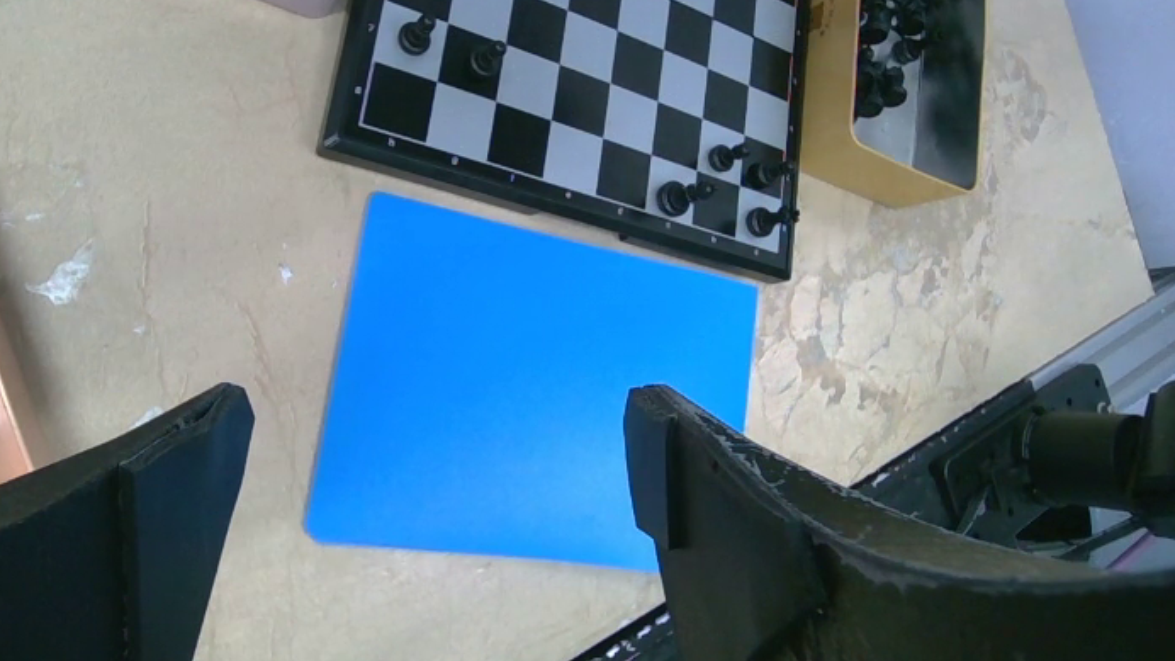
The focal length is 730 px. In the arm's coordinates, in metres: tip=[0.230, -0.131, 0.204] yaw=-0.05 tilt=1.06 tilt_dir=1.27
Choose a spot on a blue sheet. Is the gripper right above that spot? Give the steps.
Blue sheet: pixel (511, 322)
Spot straight below the gripper: (292, 402)
Error right in the picture ≈ 0.105 m
Error up in the picture ≈ 0.039 m
Picture right, in the arm's axes = (cos(yaw), sin(yaw)) = (cos(-0.05), sin(-0.05)) = (0.999, -0.050)
Picture up, in the arm's axes = (-sin(yaw), cos(yaw)) = (0.050, 0.999)
Move = error right * picture right + error up * picture up = 0.105 * (0.999, -0.050) + 0.039 * (0.050, 0.999) = (0.107, 0.034) m
Goal = tip + move = (0.230, -0.131) + (0.107, 0.034) = (0.337, -0.097) m
Length of the move = sqrt(0.107^2 + 0.034^2) = 0.112 m
Lined up (within 0.02 m)? 0.112 >= 0.02, so no
